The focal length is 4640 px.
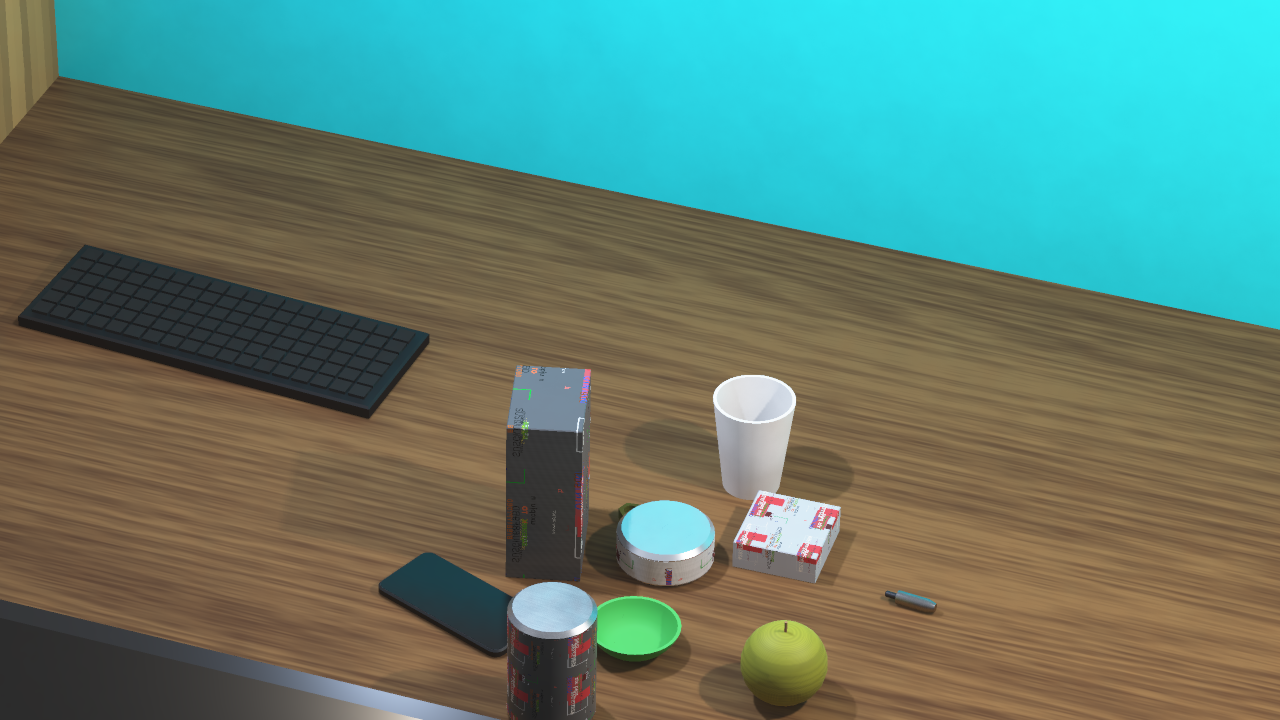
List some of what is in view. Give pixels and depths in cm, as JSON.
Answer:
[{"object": "box", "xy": [547, 472], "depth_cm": 392.9}, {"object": "plug", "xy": [912, 601], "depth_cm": 396.6}]

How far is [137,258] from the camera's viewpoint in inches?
171.64

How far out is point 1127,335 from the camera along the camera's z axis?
14.152ft

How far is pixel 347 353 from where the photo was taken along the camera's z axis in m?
4.238

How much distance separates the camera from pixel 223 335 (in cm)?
425.5

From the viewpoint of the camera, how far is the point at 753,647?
12.588 feet

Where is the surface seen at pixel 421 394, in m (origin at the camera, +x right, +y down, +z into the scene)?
(-0.199, 0.031, 4.215)

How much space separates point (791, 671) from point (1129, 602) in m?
0.343

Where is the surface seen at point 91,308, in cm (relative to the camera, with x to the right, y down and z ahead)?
(-50.7, -4.8, 428.6)

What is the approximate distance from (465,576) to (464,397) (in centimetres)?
27.4

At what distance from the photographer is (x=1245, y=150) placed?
13.882 feet

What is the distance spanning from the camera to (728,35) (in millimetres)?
4351

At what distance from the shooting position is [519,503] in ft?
12.960

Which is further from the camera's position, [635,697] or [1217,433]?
[1217,433]

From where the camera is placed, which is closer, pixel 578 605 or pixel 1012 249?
pixel 578 605

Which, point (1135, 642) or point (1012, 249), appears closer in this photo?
point (1135, 642)

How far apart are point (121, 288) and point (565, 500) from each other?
23.16 inches

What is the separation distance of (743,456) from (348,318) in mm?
439
